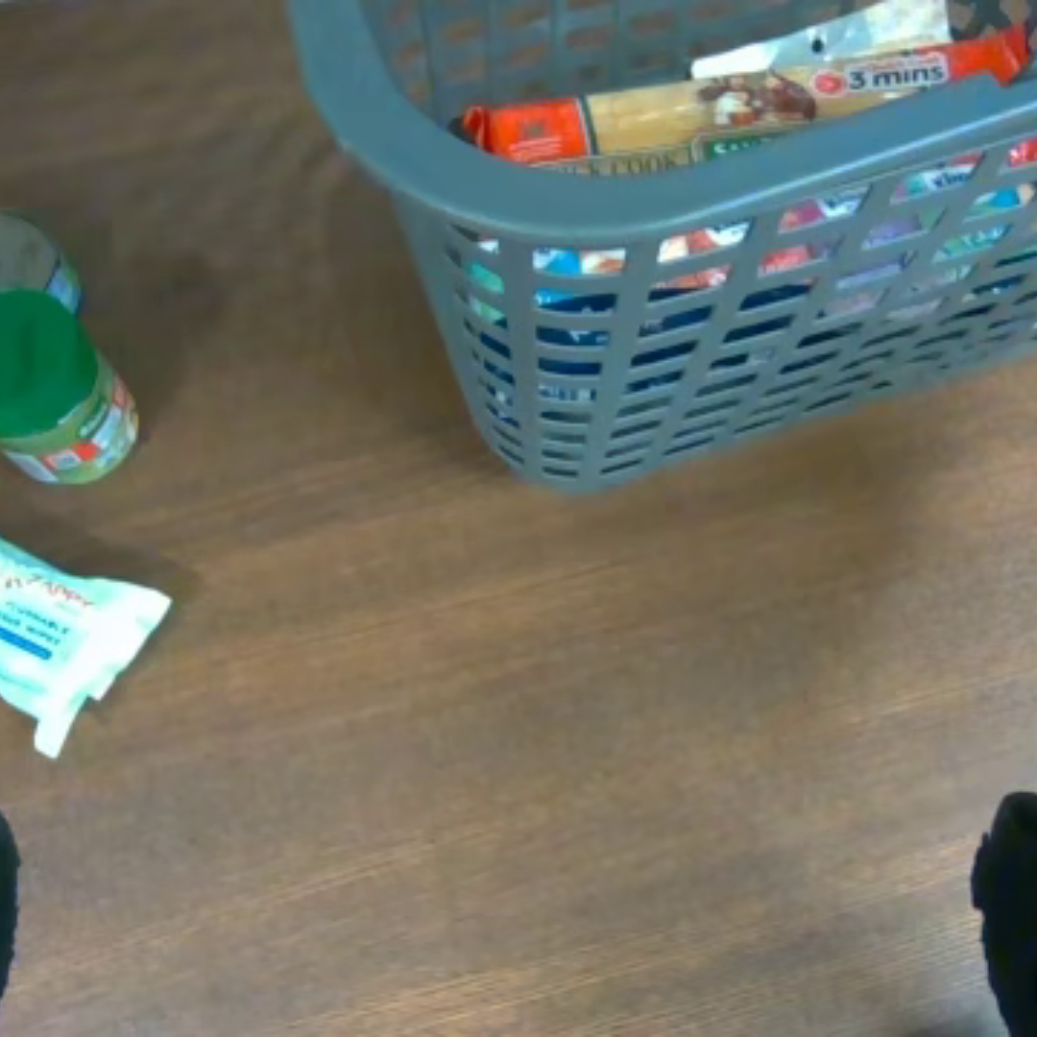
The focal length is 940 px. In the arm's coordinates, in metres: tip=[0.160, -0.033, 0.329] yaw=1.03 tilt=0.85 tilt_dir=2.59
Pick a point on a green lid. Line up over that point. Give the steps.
Green lid: at (12, 349)
Where the gripper would land: (513, 895)
Offset right in the image ≈ -0.229 m
Offset up in the image ≈ 0.223 m
Image right, in the arm's axes = (cos(yaw), sin(yaw)) = (cos(1.03), sin(1.03)) = (0.515, 0.857)
Image up, in the arm's axes = (-sin(yaw), cos(yaw)) = (-0.857, 0.515)
Move = offset right × image right + offset up × image up = -0.229 × (0.515, 0.857) + 0.223 × (-0.857, 0.515) = (-0.309, -0.081) m
Goal = tip + move = (0.160, -0.033) + (-0.309, -0.081) = (-0.149, -0.114) m
Length of the move = √((-0.309)² + (-0.081)²) = 0.319 m
Lined up to begin with (within 0.02 m)? 0.319 ≥ 0.02, so no
